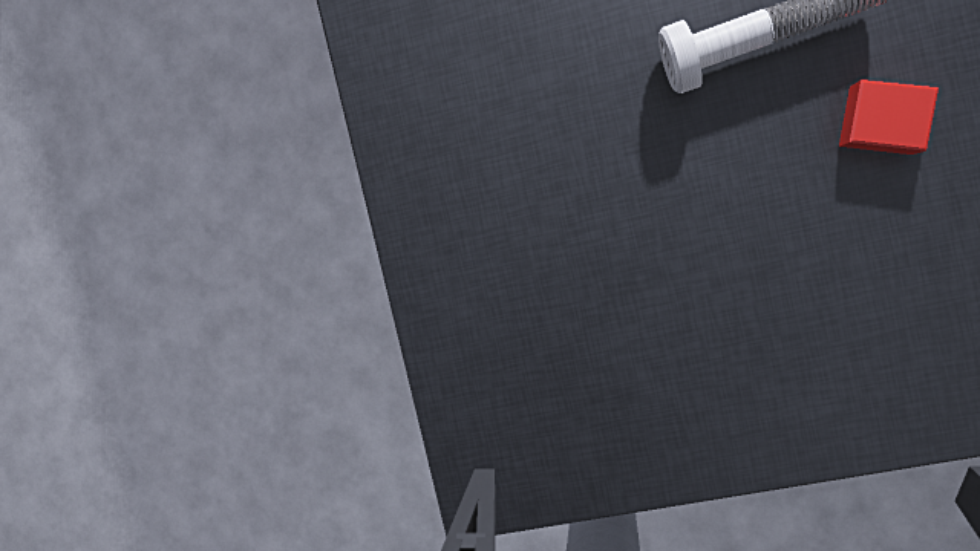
Would you say the bolt is left or right of the gripper?

right

The spot at column 417, row 215 is on the left or the right of the end effector?

left

Which way is the spot at column 904, row 175 from the fingertips, left or right, and how far in centimeters? A rough figure will do.

19 right

What's the distance from the claw tips to the block in centimeters? A rough figure will do. Leave out the unit.

32

How far must you still advance to be level with the bolt in centimeters? A rough figure will do. Leave out the unit.

29

The spot at column 827, row 417 sideways from the fingers: how far in centimeters? A rough figure will do.

15 right

How far does the hand need to go straight ahead to be even with the spot at column 827, row 417 in centimeters? A rough figure will do. Leave out the unit.

22

